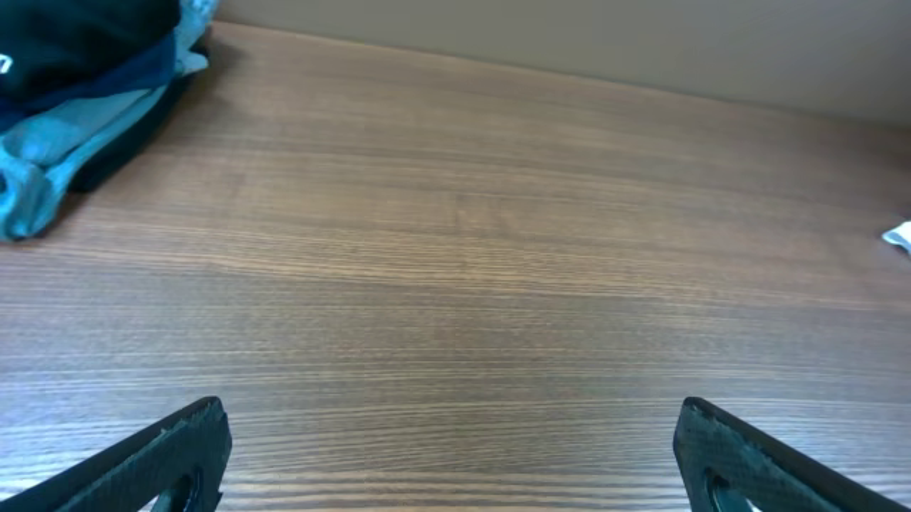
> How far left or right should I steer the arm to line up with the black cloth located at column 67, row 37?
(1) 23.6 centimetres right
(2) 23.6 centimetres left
(2) 23.6 centimetres left
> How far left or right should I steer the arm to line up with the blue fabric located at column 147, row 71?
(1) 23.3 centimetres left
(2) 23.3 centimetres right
(1) 23.3 centimetres left
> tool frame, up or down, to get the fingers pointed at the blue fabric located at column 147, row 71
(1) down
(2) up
(2) up
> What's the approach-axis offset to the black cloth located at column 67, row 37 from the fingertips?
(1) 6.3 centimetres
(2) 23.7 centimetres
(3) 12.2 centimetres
(2) 23.7 centimetres
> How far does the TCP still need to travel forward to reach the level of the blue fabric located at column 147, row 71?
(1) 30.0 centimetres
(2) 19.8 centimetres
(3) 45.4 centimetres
(1) 30.0 centimetres
